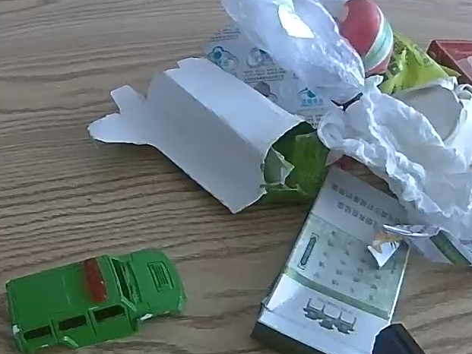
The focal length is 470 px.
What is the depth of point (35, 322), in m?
0.185
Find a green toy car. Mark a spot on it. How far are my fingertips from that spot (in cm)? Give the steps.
Where the fingertips would meet: pixel (177, 321), depth: about 13.1 cm
Green toy car: pixel (101, 298), depth: about 19.1 cm
Forward = object depth - fingertip depth = 19.1 - 13.1 = 6.0 cm
Right of the fingertips: about -3.2 cm
Down from the fingertips: about 0.7 cm
Straight-line distance = sqrt(forward^2 + right^2 + down^2) = sqrt(6.0^2 + (-3.2)^2 + 0.7^2) = 6.8 cm
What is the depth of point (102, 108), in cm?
30.8
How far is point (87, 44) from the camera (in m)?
0.365
